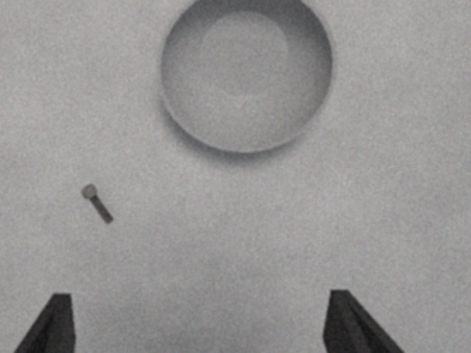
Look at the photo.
Work out how far the gripper fingertips are from the bolt at (x=96, y=202). Tell me briefly. approx 315 mm
How close are the fingertips to the bowl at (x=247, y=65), distance-wise? Tell me briefly. I estimate 276 mm.
How far should the hand move laterally to line up with the spot at (x=38, y=271)? Tell me briefly. It's 120 mm to the left.
Estimate how far from the lens the spot at (x=38, y=271) is. Tell me briefly. Maybe 500 mm.
